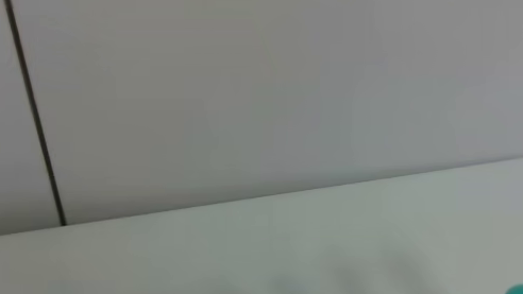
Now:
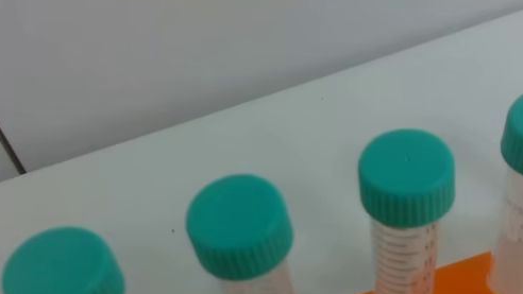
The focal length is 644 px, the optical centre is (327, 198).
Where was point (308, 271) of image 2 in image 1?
out of view
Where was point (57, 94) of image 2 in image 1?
[111, 175]
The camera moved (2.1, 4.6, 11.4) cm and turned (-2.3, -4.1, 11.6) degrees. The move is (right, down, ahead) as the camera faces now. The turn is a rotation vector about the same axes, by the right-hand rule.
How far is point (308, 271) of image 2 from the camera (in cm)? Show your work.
Same point in image 1: out of view, so can't triangulate
Estimated depth ≈ 27.8 cm
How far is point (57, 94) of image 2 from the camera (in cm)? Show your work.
Same point in image 1: (111, 175)
Lens distortion: small
Without the rotation = (111, 175) rotated by (2.3, 4.1, -11.6) degrees = (158, 188)
Parallax in x = 158 - 57 = 101 px
Pixels from centre = 158 - 327 = -169 px
Depth = (focal length × move right - pixels from centre × move ahead) / parallax = (644 × 2.1 - (-169) × 11.4) / 101 = (1352.4 - (-1926.6)) / 101 = 3279 / 101 = 32.5 cm
